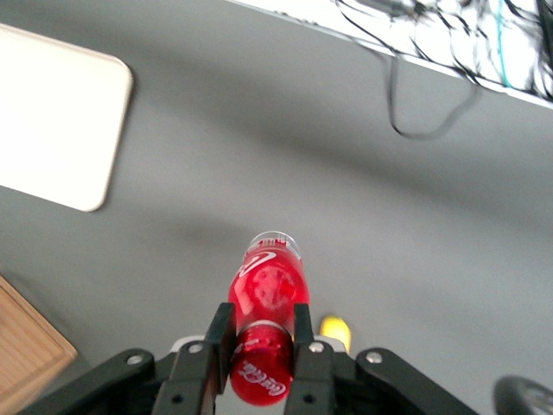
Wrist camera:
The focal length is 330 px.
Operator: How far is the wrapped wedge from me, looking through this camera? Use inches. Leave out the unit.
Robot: no wrapped wedge in this image
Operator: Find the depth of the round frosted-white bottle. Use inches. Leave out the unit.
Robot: not in the image
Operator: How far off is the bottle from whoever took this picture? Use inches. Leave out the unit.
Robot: 6.6
